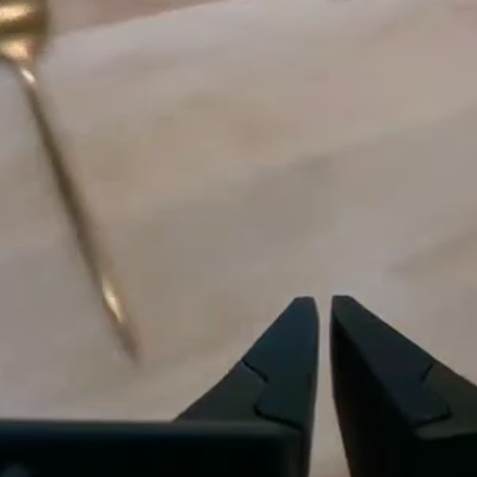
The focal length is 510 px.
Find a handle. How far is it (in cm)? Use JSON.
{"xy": [81, 221], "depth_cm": 22.5}
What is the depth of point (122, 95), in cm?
23.6
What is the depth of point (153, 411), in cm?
22.3
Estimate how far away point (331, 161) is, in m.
0.26
